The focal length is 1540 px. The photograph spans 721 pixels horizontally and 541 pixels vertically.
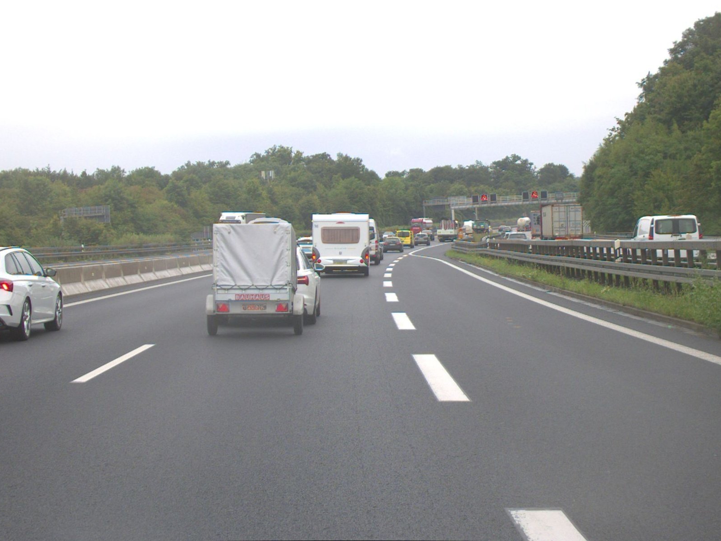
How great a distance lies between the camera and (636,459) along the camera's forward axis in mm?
10939

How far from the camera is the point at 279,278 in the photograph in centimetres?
2381

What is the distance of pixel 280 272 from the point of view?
23813 millimetres

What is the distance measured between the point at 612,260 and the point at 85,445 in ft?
102

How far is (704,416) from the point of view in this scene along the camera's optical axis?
1338 cm

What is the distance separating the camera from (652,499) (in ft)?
30.0

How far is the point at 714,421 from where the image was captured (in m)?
13.2

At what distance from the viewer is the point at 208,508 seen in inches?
348

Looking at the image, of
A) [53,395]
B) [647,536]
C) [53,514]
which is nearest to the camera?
[647,536]

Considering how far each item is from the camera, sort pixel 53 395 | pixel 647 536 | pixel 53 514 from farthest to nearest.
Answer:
pixel 53 395 → pixel 53 514 → pixel 647 536

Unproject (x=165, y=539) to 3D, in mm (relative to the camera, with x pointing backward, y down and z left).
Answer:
(-7916, 1370, 1002)

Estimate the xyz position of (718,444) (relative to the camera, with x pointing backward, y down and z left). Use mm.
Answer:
(-11749, 1312, -2716)

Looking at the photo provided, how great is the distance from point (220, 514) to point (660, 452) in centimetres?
382

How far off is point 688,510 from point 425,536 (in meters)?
1.73

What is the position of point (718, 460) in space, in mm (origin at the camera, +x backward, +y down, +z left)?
(-10774, 1310, -2491)

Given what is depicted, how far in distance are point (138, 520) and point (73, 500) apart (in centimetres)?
100

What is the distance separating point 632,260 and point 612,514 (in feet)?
101

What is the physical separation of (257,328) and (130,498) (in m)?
14.6

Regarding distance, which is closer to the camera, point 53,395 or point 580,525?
point 580,525

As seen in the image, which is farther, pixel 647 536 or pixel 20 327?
pixel 20 327

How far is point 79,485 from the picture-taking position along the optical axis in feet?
31.5

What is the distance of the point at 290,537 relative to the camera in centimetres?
793

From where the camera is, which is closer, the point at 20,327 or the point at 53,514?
the point at 53,514
